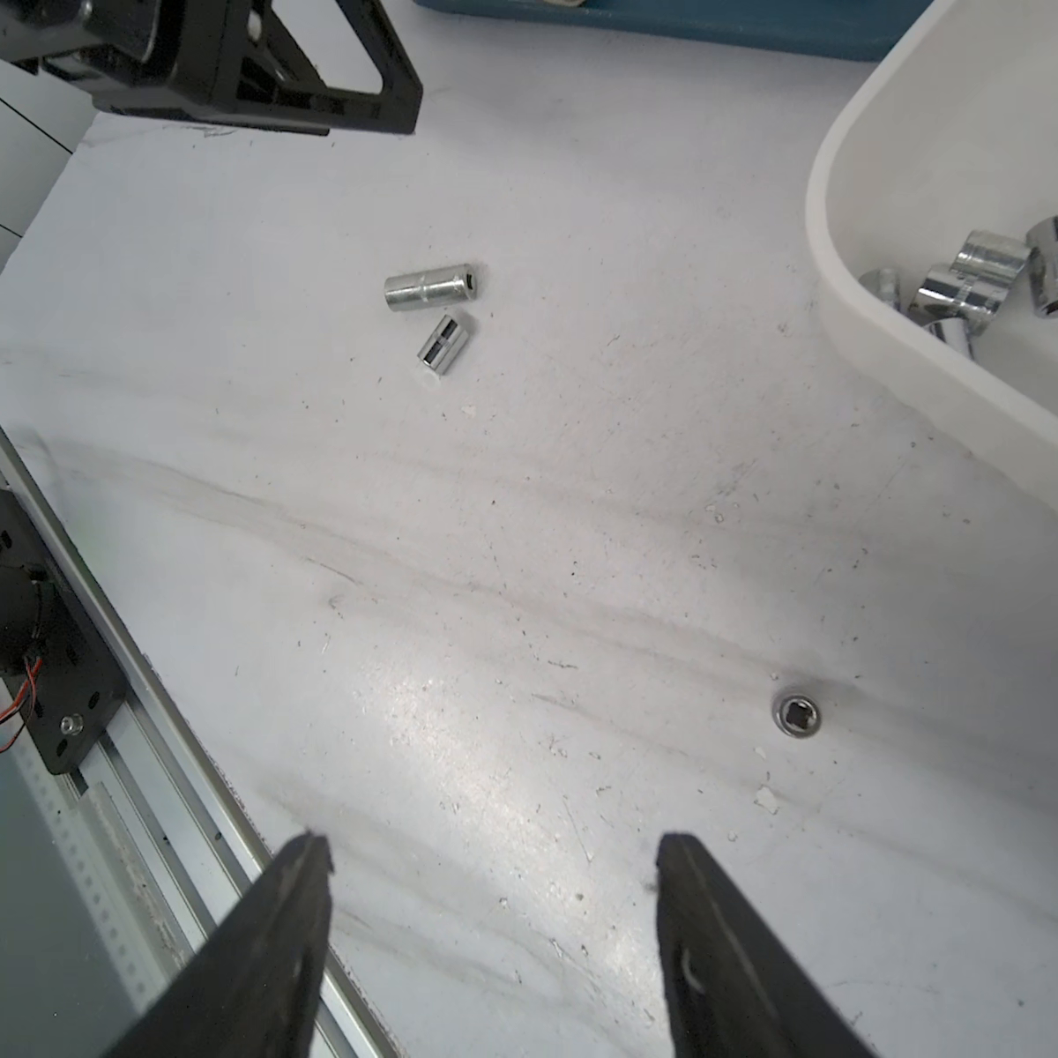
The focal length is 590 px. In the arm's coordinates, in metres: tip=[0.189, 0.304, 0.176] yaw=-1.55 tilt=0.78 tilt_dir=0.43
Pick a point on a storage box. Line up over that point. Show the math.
Storage box: at (951, 384)
Going straight down, the gripper lands at: (640, 757)
Gap right in the image ≈ 0.104 m
Gap up in the image ≈ 0.108 m
Image right, in the arm's axes = (cos(yaw), sin(yaw)) = (cos(-1.55), sin(-1.55)) = (0.021, -1.000)
Image up, in the arm's axes = (-sin(yaw), cos(yaw)) = (1.000, 0.021)
Move = gap right * image right + gap up * image up = 0.104 * (0.021, -1.000) + 0.108 * (1.000, 0.021) = (0.110, -0.102) m
Target = tip + move = (0.189, 0.304) + (0.110, -0.102) = (0.299, 0.202) m
Length of the move = sqrt(0.110^2 + (-0.102)^2) = 0.150 m
Lined up before moving (within 0.02 m)? 0.150 >= 0.02, so no
